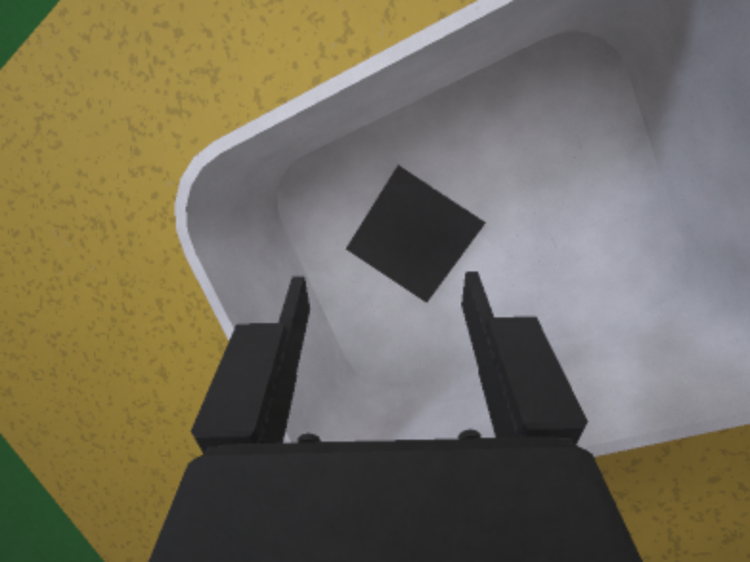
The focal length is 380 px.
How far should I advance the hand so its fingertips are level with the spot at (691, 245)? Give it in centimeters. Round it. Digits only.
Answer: 5
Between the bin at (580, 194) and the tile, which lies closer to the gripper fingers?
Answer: tile
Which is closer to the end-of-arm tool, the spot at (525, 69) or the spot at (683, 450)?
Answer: spot at (525, 69)
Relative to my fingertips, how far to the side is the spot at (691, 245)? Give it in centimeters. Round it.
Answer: right 16
